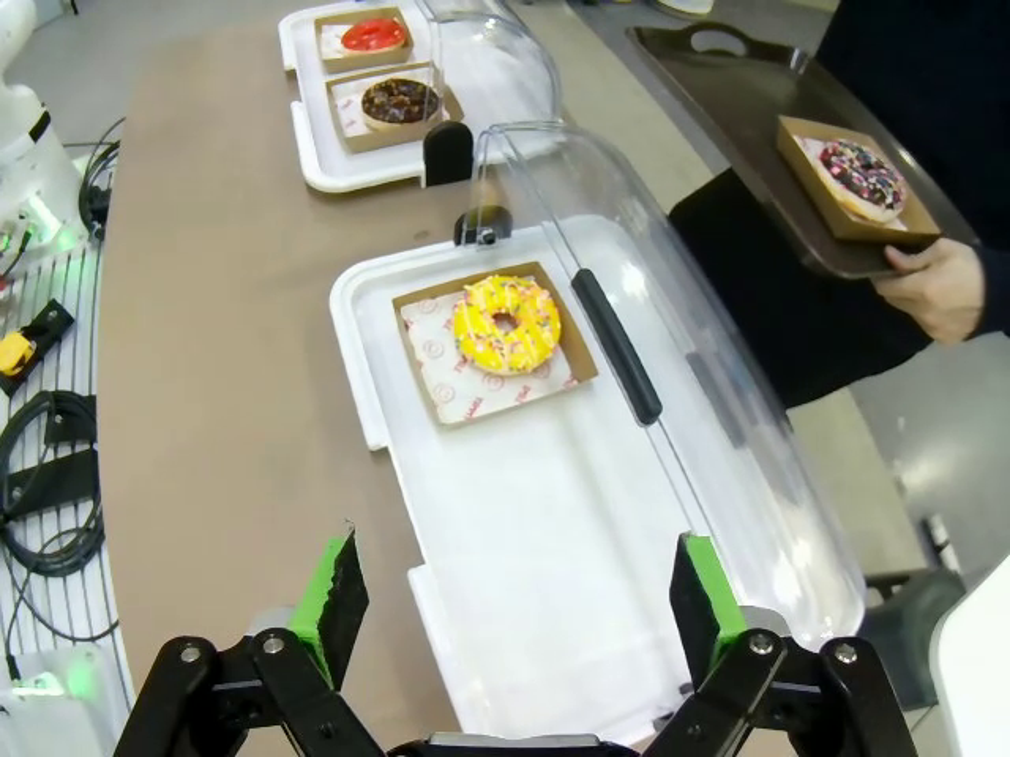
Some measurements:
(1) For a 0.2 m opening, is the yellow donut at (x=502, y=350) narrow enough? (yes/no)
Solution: yes
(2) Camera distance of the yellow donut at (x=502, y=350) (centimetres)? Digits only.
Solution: 48.0
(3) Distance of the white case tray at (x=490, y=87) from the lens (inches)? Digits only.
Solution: 27.0
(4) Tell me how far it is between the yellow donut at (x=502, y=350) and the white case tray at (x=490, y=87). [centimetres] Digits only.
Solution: 42.2
